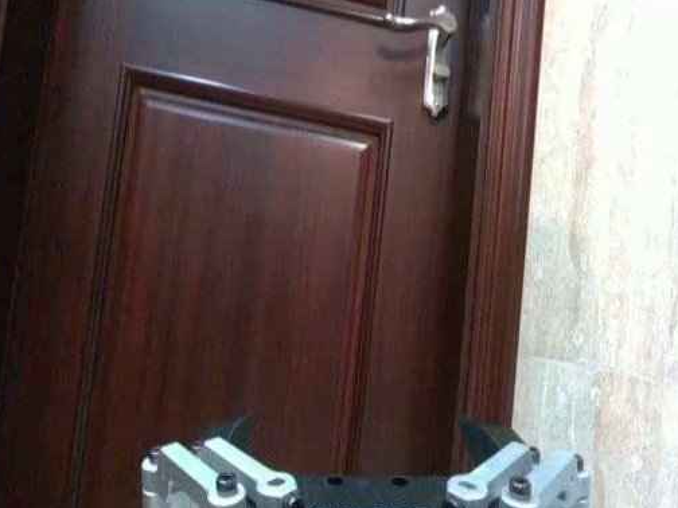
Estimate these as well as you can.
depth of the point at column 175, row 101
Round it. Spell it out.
seventy-five centimetres
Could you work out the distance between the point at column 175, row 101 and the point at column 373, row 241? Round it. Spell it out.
thirty-eight centimetres
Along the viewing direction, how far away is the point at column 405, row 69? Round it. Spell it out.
seventy-nine centimetres
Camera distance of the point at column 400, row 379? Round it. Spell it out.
seventy-four centimetres
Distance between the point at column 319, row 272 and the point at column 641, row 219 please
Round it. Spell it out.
fifty-one centimetres
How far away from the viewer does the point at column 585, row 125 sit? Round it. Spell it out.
sixty-nine centimetres
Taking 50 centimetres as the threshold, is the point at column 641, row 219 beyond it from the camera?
yes
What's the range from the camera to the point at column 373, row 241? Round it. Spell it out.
seventy-six centimetres
